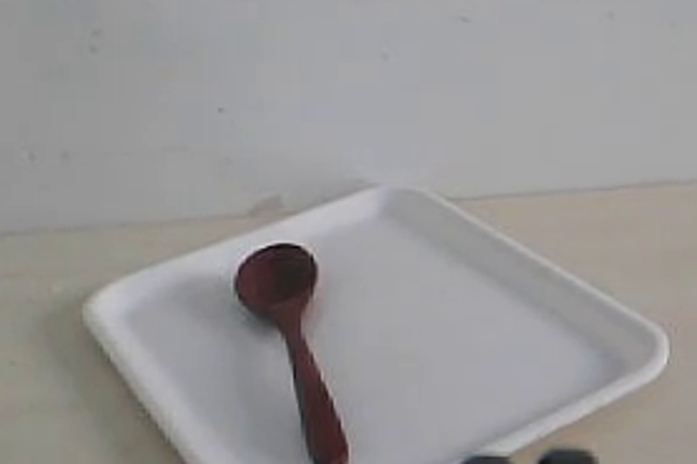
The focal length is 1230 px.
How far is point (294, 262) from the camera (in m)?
0.620
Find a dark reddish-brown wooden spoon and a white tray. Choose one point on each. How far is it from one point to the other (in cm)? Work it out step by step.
Dark reddish-brown wooden spoon: at (274, 282), depth ≈ 60.6 cm
White tray: at (457, 344), depth ≈ 55.8 cm
Gap across the image ≈ 9.6 cm
Depth gap = 60.6 − 55.8 = 4.8 cm
Distance = √(gap across the image² + depth gap²) = √(9.6² + 4.8²) = 10.7 cm
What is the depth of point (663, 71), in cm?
66.7
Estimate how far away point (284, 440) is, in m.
0.504
